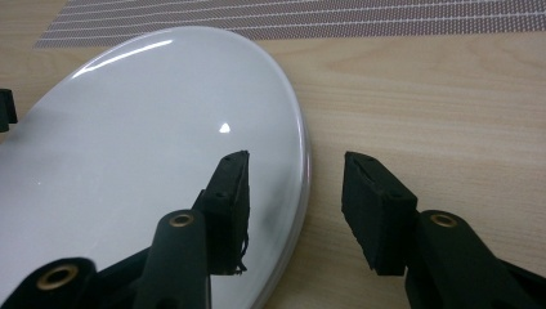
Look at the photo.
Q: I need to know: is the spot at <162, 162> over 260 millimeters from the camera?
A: No.
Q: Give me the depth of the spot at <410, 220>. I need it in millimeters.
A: The camera is 66 millimeters from the spot at <410, 220>.
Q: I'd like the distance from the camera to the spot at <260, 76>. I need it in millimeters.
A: Estimated at 150 millimeters.
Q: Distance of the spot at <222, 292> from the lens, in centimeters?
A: I'd say 9.8 centimeters.
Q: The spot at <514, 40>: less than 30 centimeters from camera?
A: Yes.
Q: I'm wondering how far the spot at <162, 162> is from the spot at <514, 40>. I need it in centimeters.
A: It's about 20.4 centimeters.
